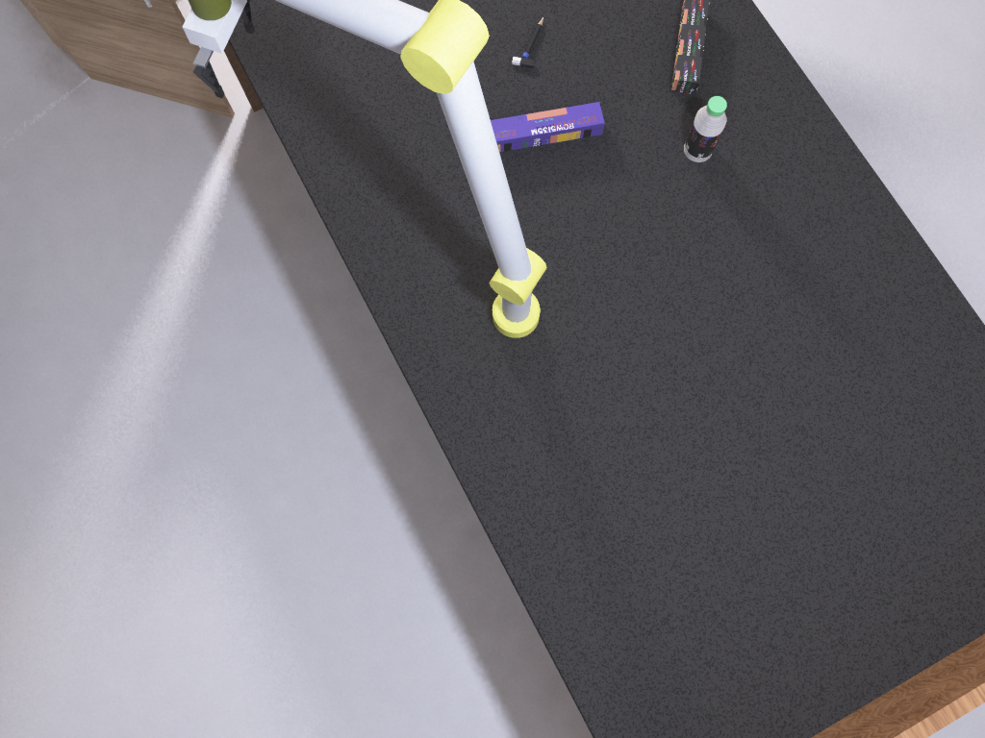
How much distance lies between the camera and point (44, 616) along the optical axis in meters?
2.061

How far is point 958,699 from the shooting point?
1.152 m

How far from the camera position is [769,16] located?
2470mm

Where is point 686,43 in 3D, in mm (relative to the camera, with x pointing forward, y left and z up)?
(1582, -346, 581)

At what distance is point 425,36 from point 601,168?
77.7cm

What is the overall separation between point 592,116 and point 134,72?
4.575 feet

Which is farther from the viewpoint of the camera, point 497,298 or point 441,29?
point 497,298

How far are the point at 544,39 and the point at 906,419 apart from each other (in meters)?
0.917

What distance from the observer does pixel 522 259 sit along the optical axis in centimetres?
123.3

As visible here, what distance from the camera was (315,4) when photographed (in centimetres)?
88.8

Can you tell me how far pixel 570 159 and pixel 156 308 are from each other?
1231 mm

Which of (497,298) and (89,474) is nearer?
(497,298)

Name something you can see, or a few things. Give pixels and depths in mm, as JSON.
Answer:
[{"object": "box", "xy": [548, 127], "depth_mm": 1540}]

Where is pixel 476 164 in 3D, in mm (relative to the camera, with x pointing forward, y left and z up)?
(1004, 18, 231)

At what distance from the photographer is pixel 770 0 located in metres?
2.484

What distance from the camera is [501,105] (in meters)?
1.596

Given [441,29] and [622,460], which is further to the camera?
[622,460]

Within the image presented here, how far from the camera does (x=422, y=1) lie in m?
1.655
